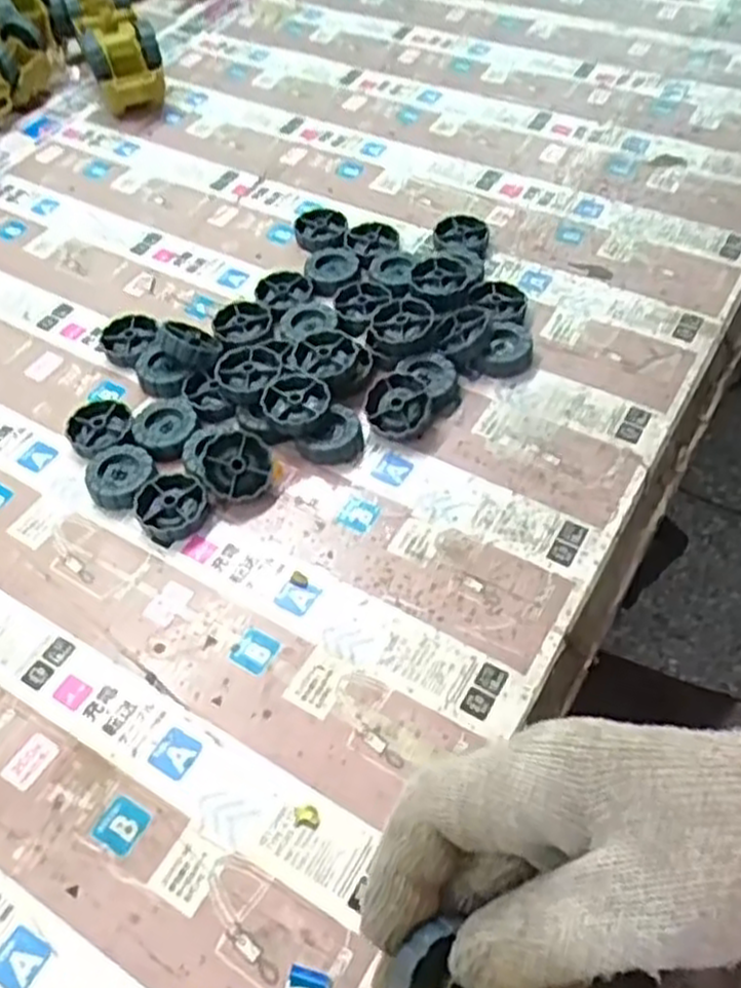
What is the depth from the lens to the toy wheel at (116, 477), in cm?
45.4
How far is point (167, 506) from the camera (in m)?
0.434
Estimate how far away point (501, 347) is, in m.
0.488
